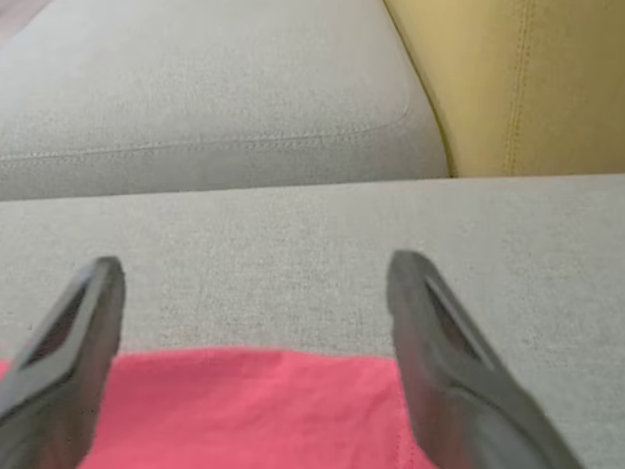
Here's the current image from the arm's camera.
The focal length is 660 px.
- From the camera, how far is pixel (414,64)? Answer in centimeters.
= 80.6
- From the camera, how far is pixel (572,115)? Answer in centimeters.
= 53.5
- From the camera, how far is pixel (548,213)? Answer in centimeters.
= 39.4
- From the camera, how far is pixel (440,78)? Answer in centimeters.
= 68.1
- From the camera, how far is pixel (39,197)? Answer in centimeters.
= 59.4
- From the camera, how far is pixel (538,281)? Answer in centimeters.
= 33.3
